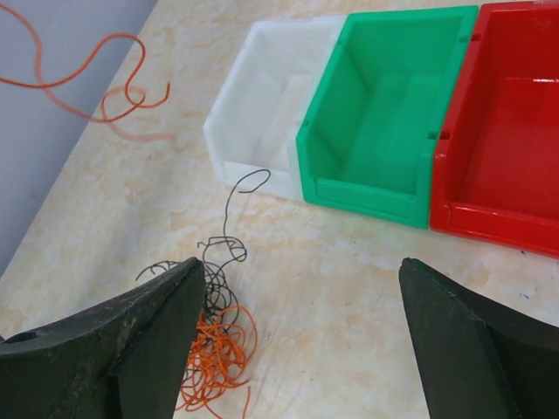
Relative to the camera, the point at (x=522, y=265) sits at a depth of 27.4 cm.
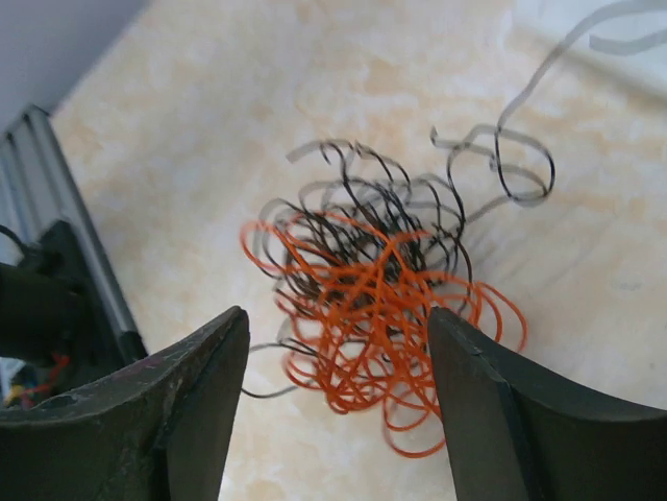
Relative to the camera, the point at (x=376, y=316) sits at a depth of 20.9 cm.
